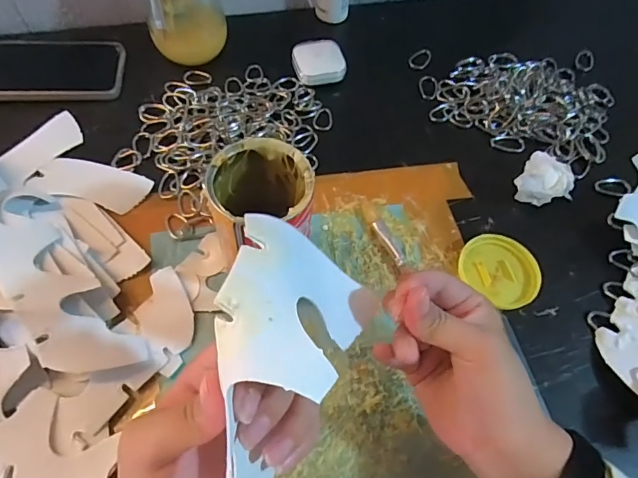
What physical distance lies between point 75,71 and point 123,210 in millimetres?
261

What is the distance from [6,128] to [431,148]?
40.4 cm

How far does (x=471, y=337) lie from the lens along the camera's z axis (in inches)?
9.46

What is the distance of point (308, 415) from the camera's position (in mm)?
213

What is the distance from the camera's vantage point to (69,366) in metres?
0.297

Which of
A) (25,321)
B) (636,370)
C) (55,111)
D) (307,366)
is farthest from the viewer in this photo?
(55,111)

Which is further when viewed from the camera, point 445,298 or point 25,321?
point 25,321

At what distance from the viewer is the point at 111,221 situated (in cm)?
38.3

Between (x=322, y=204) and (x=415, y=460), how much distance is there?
21.6 cm

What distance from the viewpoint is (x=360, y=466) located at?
1.005 feet

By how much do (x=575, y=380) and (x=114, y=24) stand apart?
57.8 centimetres

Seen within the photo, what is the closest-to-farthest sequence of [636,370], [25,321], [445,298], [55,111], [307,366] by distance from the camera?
[307,366]
[445,298]
[25,321]
[636,370]
[55,111]

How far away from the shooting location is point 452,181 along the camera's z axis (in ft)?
1.411

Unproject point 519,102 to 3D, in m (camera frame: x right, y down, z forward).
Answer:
(0.200, -0.137, 0.456)

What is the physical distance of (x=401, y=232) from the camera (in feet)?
1.301

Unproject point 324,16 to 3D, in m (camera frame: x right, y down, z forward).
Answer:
(0.006, -0.260, 0.534)

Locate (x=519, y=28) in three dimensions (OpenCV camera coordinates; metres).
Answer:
(0.248, -0.260, 0.563)

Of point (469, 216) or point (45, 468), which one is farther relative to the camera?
point (469, 216)

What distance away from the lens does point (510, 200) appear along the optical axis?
41.8 cm

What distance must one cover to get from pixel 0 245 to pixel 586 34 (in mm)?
638

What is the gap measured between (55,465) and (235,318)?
0.209 m

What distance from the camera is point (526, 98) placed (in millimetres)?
454

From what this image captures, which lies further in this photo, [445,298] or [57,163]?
[57,163]
